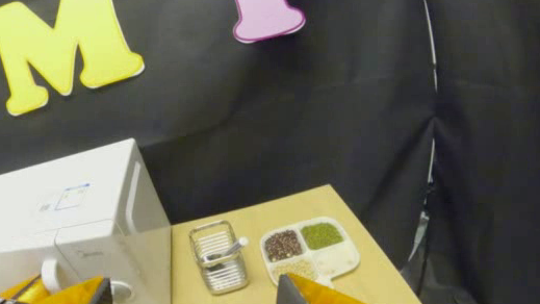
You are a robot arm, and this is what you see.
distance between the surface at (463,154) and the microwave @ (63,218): 918 mm
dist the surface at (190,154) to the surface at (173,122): 101 mm
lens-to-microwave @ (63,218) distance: 380 mm
